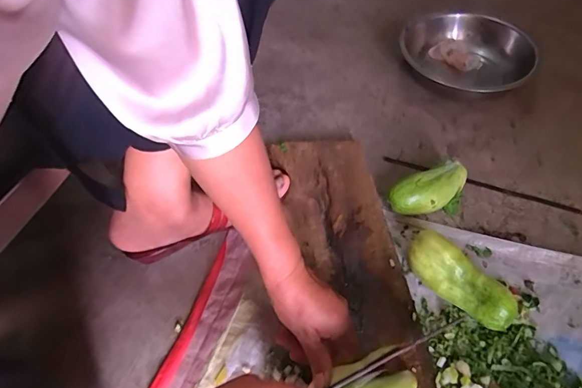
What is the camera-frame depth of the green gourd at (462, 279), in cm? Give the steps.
Edges: (410, 241), (513, 322)
True size parallel to the image plane ≈ 16.2 cm
Size in pixels = √((513 - 410)² + (322 - 241)²) = 131 px
Focal length ≈ 400 px
Distance = focal length × true size / size in pixels = 400 × 16.2 / 131 = 49.5 cm
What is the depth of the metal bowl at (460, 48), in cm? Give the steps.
Edges: (400, 52), (537, 52)
True size parallel to the image plane ≈ 27.6 cm
Size in pixels = 537 - 400 = 137 px
Distance = focal length × true size / size in pixels = 400 × 27.6 / 137 = 80.6 cm
